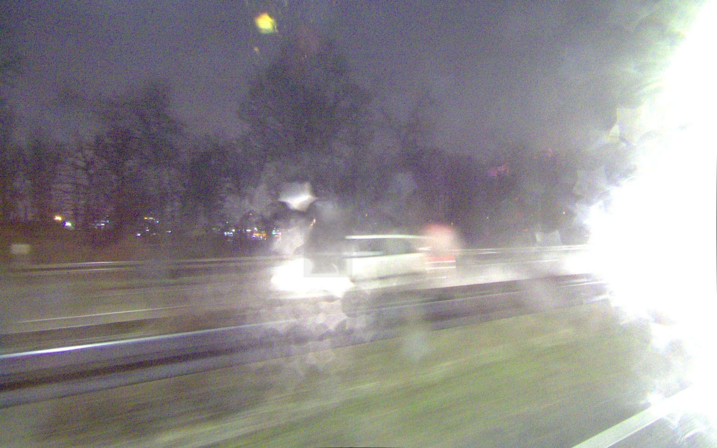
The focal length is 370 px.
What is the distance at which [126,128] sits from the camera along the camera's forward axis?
23.7 meters

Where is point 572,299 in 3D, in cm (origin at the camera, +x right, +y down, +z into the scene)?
(299, 99, 522)

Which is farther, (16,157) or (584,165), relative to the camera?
(584,165)

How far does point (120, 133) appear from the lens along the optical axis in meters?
26.2

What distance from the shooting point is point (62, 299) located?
989 centimetres

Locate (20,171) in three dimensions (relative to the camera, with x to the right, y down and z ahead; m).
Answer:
(-27.58, -4.31, 29.73)

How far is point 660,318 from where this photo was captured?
596 cm

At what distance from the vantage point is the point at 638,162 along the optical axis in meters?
36.2

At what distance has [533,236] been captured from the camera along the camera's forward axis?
2837 centimetres

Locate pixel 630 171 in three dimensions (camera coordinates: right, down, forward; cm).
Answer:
(2563, -504, 3503)

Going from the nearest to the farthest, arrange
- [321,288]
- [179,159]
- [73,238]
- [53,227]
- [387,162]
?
[321,288] < [53,227] < [73,238] < [179,159] < [387,162]

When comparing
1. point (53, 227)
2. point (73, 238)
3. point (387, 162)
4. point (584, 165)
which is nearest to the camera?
point (53, 227)

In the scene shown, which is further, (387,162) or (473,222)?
(387,162)

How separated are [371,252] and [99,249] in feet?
38.3

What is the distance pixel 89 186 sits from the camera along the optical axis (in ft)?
122

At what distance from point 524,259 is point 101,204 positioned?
103 ft

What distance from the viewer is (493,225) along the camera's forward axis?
2671cm

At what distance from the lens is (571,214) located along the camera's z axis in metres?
33.2

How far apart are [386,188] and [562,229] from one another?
668 inches

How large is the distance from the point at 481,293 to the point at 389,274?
339 cm

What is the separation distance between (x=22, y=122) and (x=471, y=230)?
43.1 meters

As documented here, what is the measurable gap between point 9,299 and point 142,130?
62.5 feet

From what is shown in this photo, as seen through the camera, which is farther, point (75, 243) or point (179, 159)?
point (179, 159)
